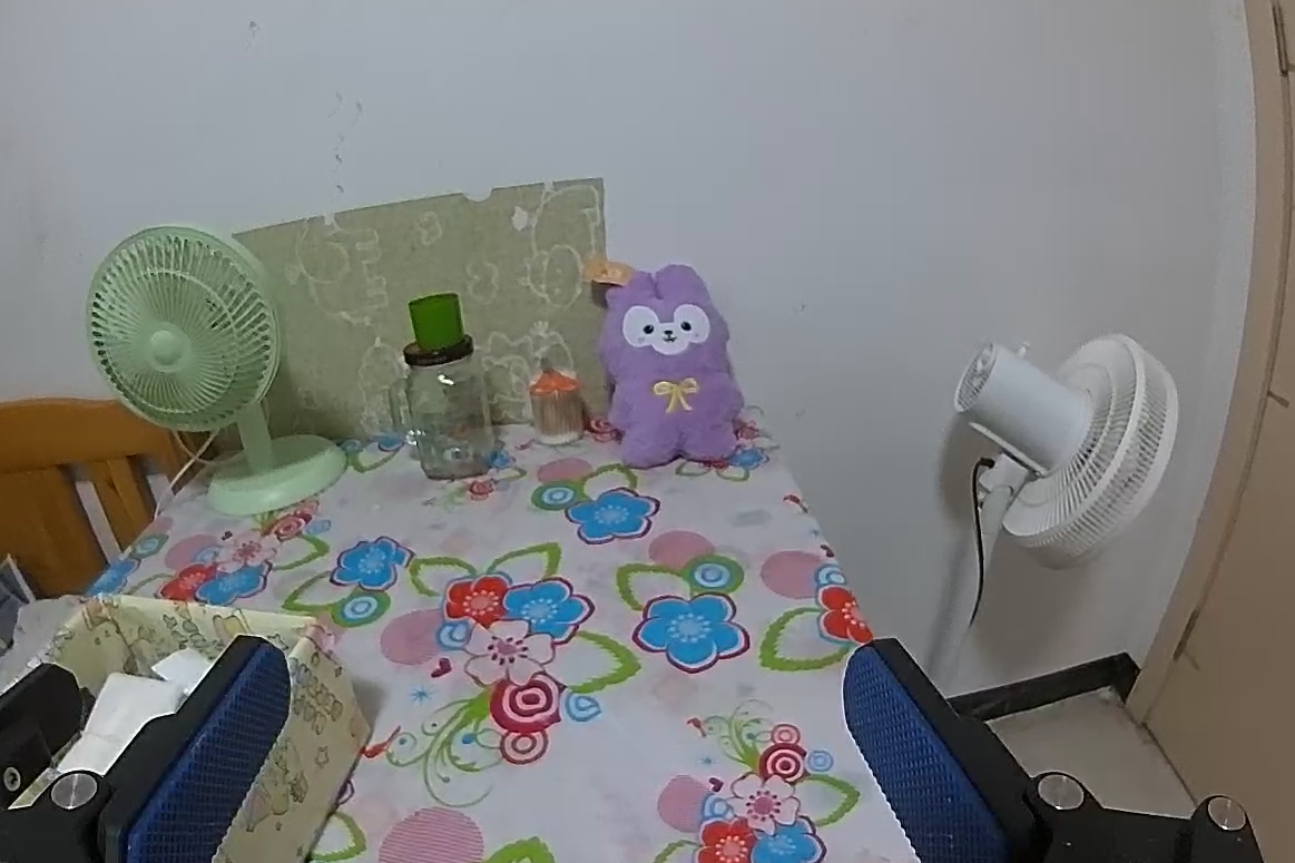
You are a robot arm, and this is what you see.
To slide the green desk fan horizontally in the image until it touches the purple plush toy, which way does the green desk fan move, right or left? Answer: right
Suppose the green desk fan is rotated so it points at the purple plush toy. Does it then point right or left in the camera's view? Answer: right
